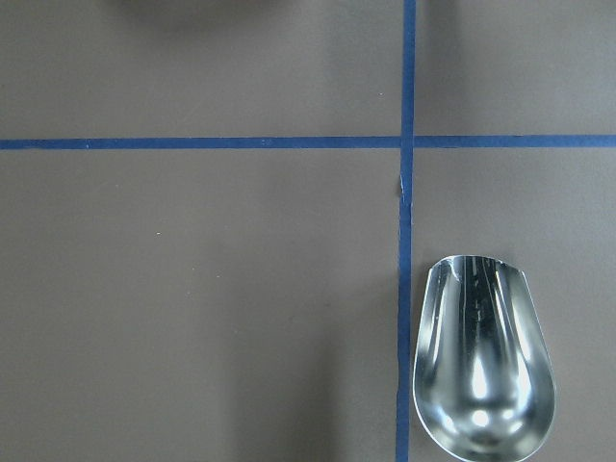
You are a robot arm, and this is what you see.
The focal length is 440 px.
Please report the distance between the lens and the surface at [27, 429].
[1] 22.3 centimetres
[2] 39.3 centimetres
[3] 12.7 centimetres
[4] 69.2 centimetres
[2]

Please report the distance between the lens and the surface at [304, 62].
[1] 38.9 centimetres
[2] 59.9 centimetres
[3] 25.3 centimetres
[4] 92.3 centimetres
[1]

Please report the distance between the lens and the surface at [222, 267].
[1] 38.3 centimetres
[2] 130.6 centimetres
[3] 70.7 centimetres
[1]

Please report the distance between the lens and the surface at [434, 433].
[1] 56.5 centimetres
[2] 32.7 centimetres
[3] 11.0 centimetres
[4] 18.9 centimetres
[2]

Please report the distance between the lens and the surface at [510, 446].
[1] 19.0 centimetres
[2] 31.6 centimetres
[2]

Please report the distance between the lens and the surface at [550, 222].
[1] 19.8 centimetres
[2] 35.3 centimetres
[2]

